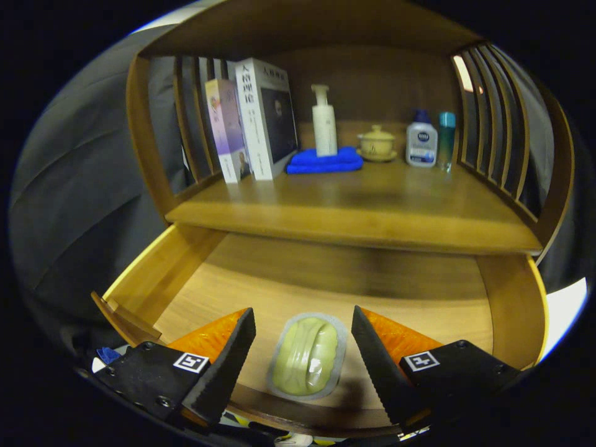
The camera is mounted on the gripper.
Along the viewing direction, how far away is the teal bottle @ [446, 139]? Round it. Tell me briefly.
Roughly 28 cm from the viewpoint.
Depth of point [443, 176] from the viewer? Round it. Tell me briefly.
Depth: 29 cm.
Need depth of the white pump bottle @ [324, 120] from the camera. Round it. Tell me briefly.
34 cm from the camera.
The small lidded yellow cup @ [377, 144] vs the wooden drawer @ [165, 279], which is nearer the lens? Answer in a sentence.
The wooden drawer is nearer the lens.
